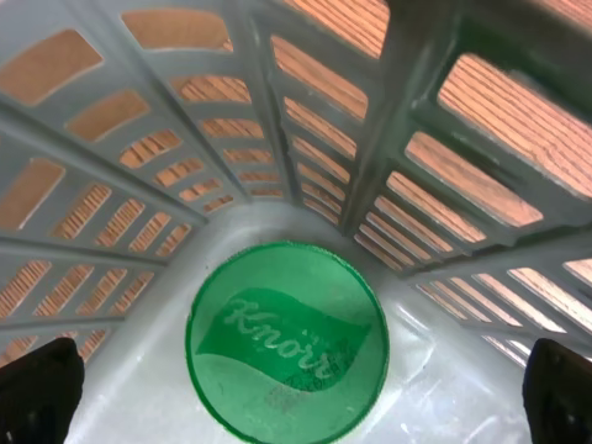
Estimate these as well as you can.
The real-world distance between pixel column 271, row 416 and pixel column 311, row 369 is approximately two centimetres.
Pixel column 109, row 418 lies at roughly twenty-one centimetres from the camera.
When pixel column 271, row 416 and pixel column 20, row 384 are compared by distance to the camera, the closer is pixel column 20, row 384.
